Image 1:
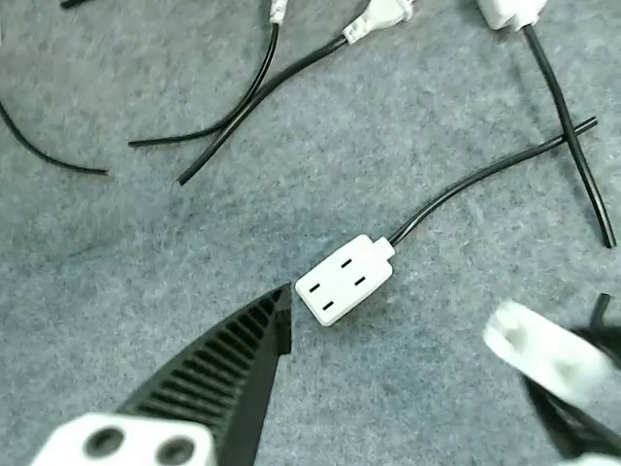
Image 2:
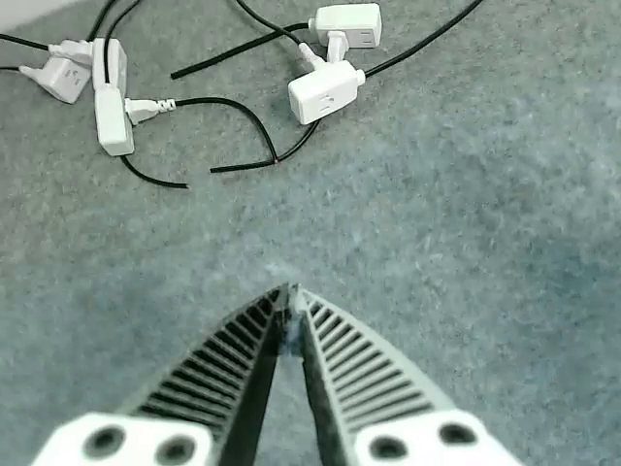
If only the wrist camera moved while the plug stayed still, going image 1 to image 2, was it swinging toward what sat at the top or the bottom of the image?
The bottom.
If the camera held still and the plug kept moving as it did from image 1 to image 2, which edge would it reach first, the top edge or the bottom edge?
The top edge.
